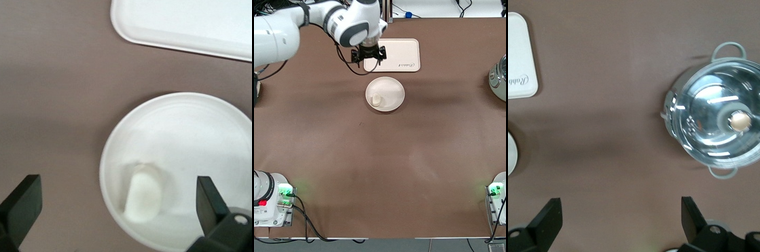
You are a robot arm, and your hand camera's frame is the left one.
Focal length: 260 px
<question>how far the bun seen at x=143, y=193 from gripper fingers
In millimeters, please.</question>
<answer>155 millimeters.</answer>
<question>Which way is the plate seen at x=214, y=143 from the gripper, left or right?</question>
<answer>Right.</answer>
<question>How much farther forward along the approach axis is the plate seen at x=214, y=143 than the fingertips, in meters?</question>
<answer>0.157 meters.</answer>
